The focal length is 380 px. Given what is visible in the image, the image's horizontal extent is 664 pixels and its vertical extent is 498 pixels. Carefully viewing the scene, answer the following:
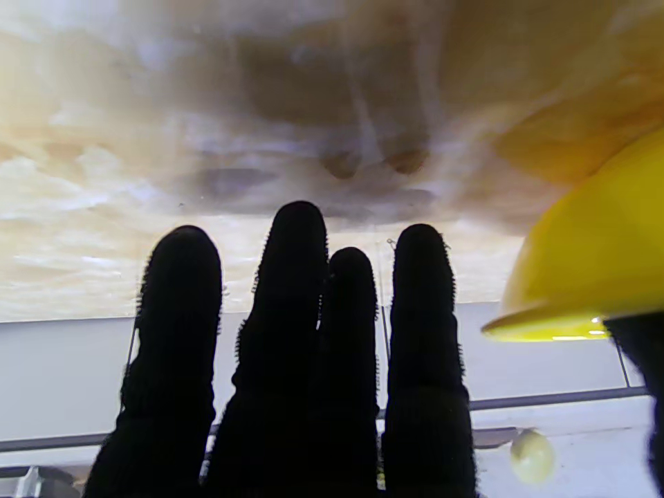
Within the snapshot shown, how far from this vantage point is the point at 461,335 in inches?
14.31

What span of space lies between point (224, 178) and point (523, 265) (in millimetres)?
82

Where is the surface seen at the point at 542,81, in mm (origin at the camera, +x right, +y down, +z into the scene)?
(44, -35, 77)

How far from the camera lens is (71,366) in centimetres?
32.7

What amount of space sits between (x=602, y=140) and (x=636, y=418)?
396mm

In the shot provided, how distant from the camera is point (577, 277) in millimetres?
72

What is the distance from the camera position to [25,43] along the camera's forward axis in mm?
63

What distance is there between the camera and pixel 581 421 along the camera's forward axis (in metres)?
0.35

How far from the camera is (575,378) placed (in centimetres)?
36.1

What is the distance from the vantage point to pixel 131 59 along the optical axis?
6.7 centimetres

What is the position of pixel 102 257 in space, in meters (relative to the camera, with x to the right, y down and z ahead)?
(-0.105, 0.004, 0.173)

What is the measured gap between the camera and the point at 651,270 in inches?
2.43

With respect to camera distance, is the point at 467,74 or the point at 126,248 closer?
the point at 467,74

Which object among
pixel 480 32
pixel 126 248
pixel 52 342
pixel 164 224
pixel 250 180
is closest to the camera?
pixel 480 32

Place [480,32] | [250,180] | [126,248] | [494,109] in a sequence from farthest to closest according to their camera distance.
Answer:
[126,248] > [250,180] > [494,109] > [480,32]

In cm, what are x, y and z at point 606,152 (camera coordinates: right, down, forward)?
(7.7, -2.7, 10.5)

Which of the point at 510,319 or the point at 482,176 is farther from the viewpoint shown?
the point at 482,176

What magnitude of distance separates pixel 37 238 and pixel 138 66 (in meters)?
0.12

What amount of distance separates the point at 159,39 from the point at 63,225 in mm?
103

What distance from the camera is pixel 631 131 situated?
3.76 inches

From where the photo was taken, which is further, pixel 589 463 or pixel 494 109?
pixel 589 463

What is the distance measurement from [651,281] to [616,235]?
0.01 m

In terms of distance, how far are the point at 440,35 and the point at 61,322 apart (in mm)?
394
